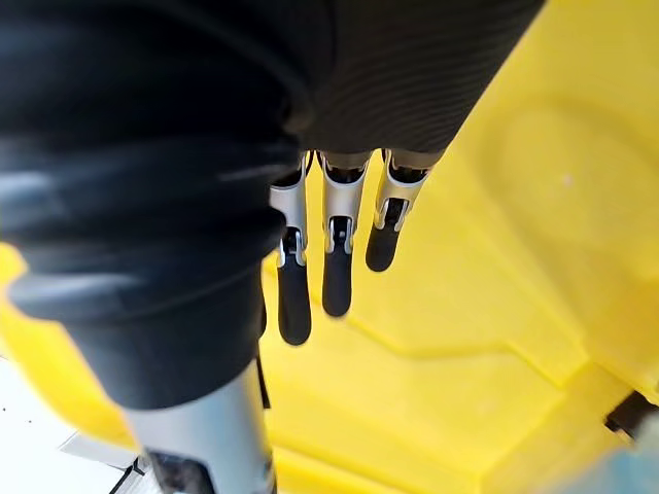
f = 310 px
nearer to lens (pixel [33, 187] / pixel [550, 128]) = pixel [33, 187]
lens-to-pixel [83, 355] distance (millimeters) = 62
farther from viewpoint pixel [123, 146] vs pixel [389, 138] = pixel [389, 138]
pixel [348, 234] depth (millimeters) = 136
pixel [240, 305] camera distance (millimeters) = 62
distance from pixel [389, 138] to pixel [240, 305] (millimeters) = 49
